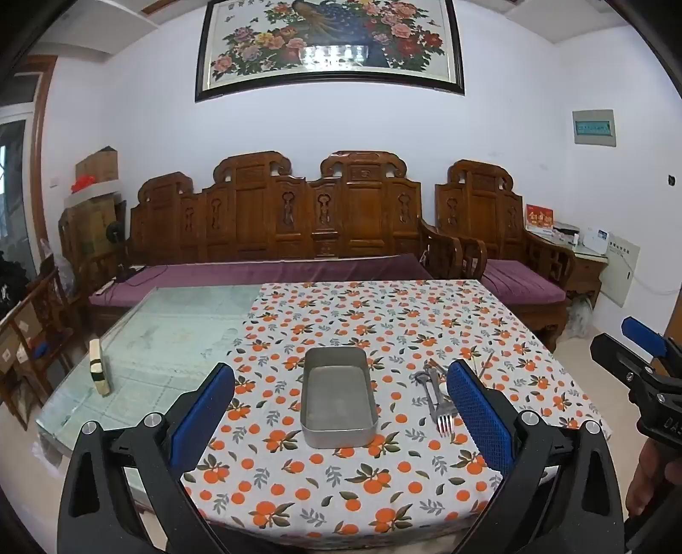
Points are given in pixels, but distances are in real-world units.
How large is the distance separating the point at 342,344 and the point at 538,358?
1.714 feet

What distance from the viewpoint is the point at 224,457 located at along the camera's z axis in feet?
1.099

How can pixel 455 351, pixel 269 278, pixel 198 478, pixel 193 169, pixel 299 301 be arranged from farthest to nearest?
pixel 193 169 → pixel 269 278 → pixel 299 301 → pixel 455 351 → pixel 198 478

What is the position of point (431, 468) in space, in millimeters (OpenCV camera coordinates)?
(142, 278, 321)

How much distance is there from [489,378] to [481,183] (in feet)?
4.767

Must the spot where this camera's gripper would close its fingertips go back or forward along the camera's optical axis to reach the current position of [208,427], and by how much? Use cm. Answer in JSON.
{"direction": "back", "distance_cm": 4.9}

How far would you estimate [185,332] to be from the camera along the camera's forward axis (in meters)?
0.665

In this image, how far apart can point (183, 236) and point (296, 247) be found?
818mm

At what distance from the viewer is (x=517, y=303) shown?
1.037 metres

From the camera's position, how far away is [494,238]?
1537mm

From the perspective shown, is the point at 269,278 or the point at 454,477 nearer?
the point at 454,477

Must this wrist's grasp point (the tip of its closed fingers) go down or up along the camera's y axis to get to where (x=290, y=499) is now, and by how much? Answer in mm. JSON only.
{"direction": "down", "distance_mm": 264}

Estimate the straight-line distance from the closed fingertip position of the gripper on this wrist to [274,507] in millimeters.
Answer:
317

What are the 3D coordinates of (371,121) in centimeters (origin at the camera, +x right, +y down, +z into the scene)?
(19.1, -103.7, 136.8)

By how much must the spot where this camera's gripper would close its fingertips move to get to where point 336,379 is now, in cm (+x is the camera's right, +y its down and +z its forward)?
(-0.9, 14.8, 38.8)

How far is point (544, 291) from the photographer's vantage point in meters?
1.052

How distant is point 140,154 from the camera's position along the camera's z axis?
53.73 inches

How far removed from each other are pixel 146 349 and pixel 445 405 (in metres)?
0.765

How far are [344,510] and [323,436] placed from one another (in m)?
0.124

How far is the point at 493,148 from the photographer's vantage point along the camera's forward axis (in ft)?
4.539

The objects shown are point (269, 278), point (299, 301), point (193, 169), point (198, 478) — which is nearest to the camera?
point (198, 478)

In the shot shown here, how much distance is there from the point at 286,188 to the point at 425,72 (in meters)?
1.217

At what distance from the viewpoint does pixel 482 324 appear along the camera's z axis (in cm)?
68.4

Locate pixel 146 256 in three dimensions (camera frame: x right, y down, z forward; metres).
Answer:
(-1.440, -0.247, 1.551)

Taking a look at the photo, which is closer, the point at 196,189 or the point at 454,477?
the point at 454,477

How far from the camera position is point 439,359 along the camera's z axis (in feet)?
1.854
